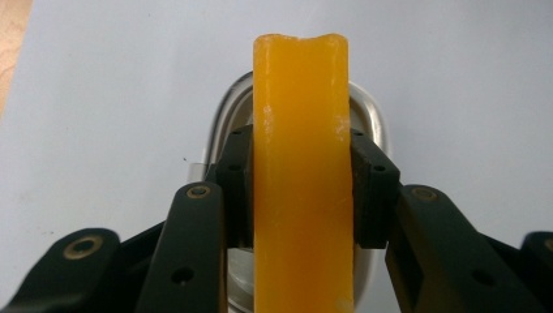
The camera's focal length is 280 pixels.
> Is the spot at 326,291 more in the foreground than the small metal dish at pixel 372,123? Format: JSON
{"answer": true}
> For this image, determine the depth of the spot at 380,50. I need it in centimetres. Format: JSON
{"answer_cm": 18.8}
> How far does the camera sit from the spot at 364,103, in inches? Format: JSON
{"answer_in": 7.3}
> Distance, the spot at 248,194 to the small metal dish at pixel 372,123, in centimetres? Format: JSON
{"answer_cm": 12.8}
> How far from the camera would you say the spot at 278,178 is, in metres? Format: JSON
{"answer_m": 0.090}
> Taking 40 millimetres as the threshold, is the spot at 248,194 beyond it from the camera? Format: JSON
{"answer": true}
